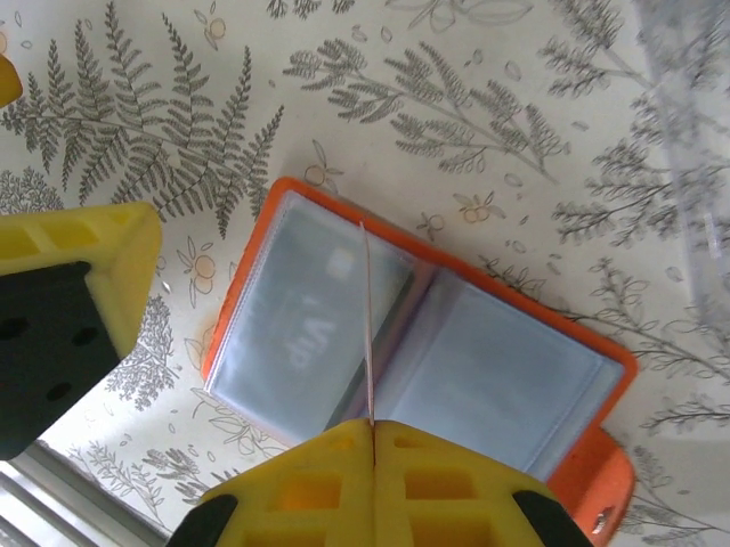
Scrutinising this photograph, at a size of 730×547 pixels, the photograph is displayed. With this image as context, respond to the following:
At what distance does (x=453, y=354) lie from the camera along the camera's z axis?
162 mm

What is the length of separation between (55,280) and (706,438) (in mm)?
198

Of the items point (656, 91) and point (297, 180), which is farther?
point (297, 180)

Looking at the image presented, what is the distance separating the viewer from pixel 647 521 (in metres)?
0.16

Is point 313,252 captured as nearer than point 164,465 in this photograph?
Yes

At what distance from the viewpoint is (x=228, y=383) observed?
7.16 inches

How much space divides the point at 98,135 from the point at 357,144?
0.421 feet

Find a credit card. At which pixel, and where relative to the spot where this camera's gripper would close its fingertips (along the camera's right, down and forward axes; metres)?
(367,308), offset (-0.001, -0.023, 0.068)

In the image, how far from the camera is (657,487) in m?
0.16

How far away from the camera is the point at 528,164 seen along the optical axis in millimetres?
155

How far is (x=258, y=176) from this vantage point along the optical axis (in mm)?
186

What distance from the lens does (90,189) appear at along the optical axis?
8.39 inches

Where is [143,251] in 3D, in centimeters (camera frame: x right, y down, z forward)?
(-6.1, -0.6, 12.0)

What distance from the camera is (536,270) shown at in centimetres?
15.9

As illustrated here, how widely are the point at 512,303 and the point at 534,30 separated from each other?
9.3 centimetres

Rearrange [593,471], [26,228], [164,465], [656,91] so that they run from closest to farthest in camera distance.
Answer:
[26,228] < [656,91] < [593,471] < [164,465]

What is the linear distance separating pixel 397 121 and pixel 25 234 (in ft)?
0.40

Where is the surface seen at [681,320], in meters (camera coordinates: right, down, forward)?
(0.105, 0.016, 0.148)
